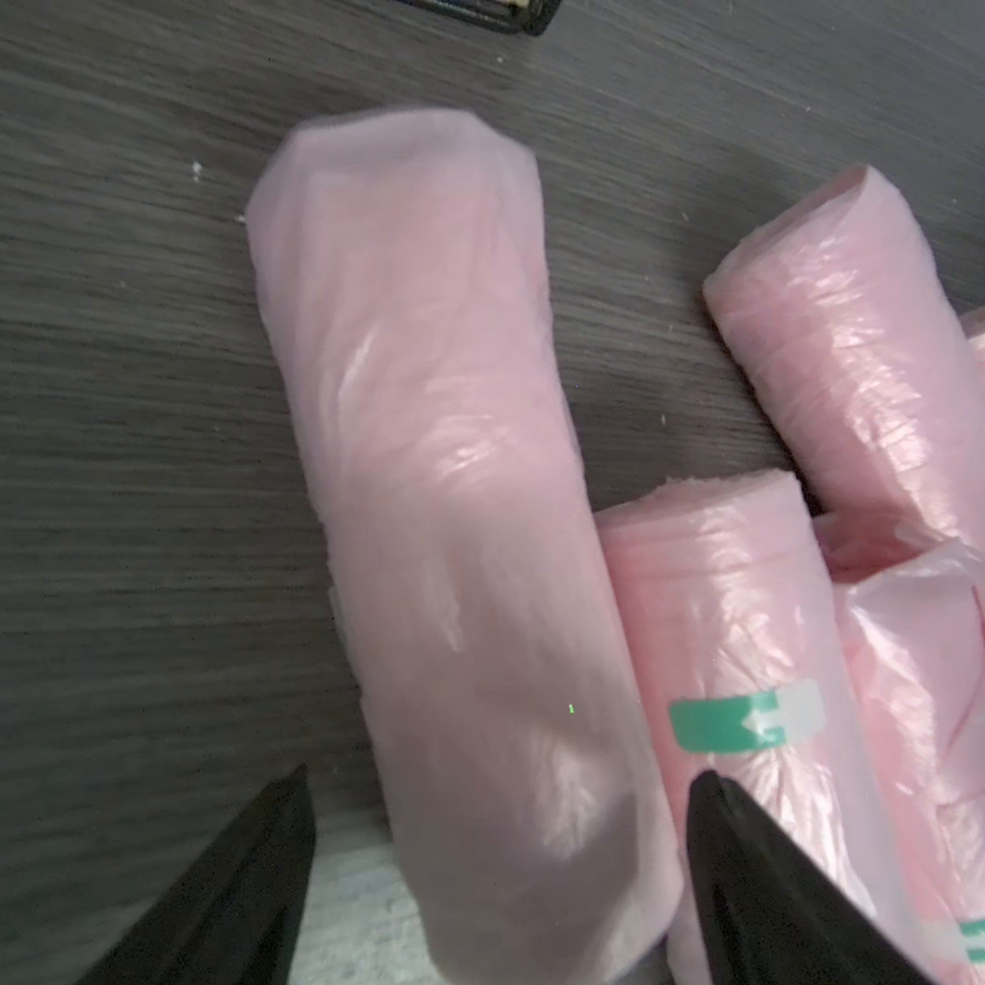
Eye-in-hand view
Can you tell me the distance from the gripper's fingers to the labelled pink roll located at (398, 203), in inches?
roughly 3.7 in
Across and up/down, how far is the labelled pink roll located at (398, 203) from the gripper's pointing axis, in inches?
left by 0.6 in, then up by 3.4 in
